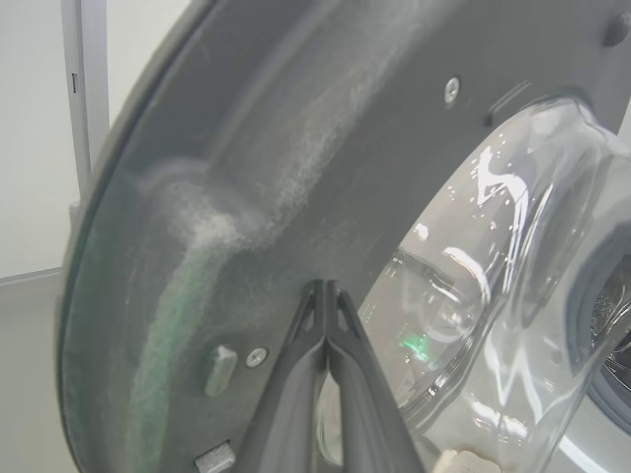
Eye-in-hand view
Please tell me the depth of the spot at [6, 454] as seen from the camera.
It's 45.3 centimetres away.
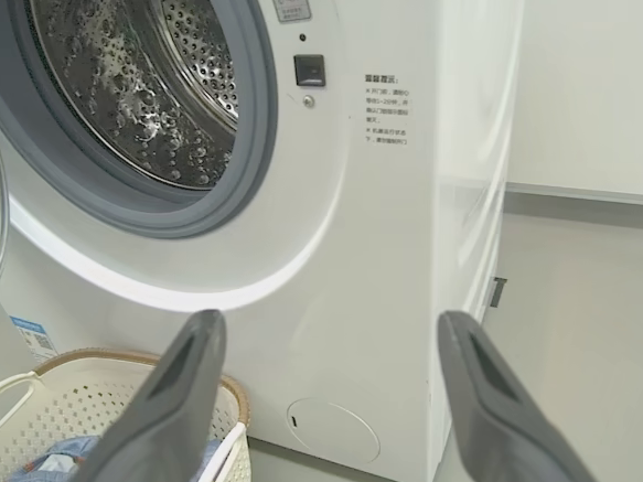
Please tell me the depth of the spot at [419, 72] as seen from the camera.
It's 32.7 centimetres away.
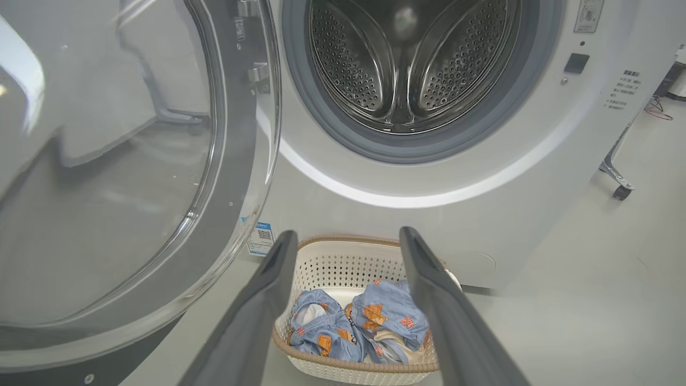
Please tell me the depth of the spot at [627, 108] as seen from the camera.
It's 30.7 centimetres away.
